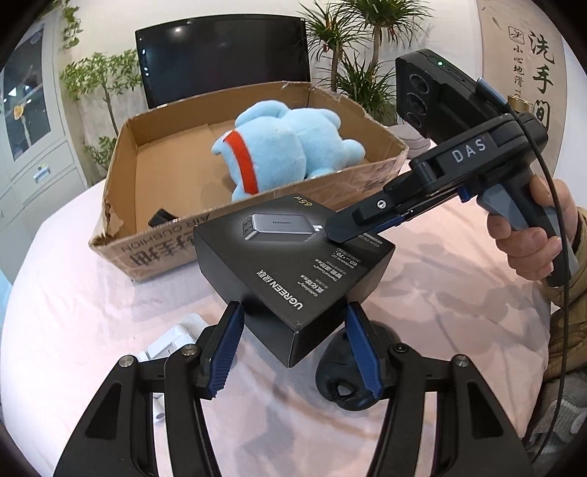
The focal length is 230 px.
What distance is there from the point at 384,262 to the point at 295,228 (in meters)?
0.068

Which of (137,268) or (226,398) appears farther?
(137,268)

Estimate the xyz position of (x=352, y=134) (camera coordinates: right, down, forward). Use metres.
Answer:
(0.115, -0.208, 0.375)

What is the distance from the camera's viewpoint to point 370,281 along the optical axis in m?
0.143

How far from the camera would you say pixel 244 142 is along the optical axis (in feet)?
0.797

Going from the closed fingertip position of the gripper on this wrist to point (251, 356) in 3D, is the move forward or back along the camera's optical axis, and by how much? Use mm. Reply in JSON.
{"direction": "forward", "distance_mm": 42}

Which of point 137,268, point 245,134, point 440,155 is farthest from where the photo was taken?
point 245,134

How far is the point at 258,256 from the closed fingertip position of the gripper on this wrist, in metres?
0.034

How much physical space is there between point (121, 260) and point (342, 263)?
0.210m

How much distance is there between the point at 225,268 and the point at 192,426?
0.299 ft

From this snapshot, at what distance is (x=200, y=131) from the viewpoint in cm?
39.5

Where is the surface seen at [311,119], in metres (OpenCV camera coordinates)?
(0.029, -0.176, 0.279)

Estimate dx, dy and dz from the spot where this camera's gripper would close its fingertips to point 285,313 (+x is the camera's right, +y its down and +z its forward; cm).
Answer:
(-0.2, -0.3, -2.7)

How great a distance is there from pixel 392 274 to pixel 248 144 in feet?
0.718

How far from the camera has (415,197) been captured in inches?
4.17

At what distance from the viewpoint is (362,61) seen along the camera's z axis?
4.034 feet

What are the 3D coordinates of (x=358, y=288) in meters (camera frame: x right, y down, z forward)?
(0.040, 0.025, 0.128)

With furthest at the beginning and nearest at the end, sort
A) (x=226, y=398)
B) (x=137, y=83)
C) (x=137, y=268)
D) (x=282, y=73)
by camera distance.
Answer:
1. (x=282, y=73)
2. (x=137, y=83)
3. (x=137, y=268)
4. (x=226, y=398)

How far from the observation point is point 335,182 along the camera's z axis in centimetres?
25.1

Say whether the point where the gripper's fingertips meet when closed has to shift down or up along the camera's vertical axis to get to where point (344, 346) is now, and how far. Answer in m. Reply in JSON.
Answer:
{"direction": "down", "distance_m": 0.034}

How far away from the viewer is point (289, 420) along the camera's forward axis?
131 millimetres

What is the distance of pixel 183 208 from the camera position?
28.4cm

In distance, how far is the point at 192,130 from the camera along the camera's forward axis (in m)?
0.398

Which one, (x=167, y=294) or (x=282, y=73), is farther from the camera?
(x=282, y=73)

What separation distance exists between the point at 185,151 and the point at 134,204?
0.142 metres

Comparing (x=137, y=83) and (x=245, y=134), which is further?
(x=137, y=83)

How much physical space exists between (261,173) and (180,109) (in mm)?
287
